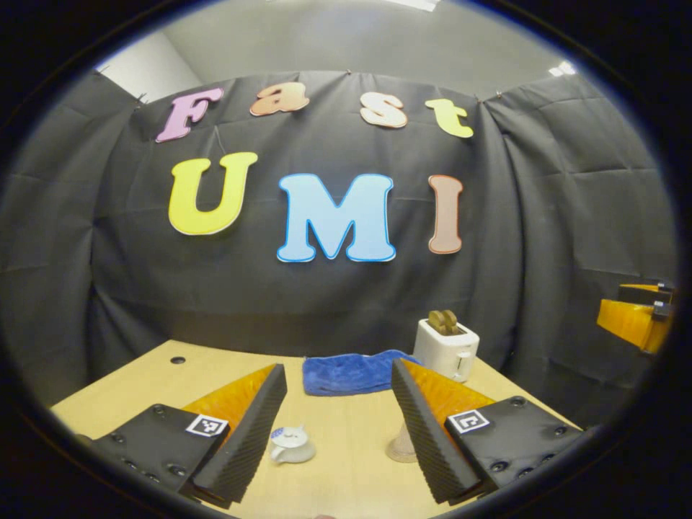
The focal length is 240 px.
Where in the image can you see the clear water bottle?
[401, 439]

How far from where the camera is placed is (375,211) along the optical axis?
2.362ft

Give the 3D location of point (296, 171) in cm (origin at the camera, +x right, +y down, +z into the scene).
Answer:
(-16.3, -34.2, 71.7)

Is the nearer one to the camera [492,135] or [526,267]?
[526,267]

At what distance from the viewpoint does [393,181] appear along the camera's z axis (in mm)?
733

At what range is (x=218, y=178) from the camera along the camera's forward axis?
0.670 m

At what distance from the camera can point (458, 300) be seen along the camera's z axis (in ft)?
2.504

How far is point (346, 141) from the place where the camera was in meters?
0.729

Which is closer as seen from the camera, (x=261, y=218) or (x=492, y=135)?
(x=261, y=218)

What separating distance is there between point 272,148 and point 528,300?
1.114 metres

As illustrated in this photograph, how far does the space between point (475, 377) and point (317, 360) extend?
0.502 metres

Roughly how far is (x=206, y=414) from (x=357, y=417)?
49.4 centimetres

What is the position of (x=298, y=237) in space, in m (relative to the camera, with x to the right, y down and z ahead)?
(-0.147, -0.079, 0.708)

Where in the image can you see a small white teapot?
(293,445)

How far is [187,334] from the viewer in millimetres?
694

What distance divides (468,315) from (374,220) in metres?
0.538

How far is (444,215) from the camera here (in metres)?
0.753

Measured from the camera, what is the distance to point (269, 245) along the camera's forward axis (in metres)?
0.700

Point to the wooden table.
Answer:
(342, 483)
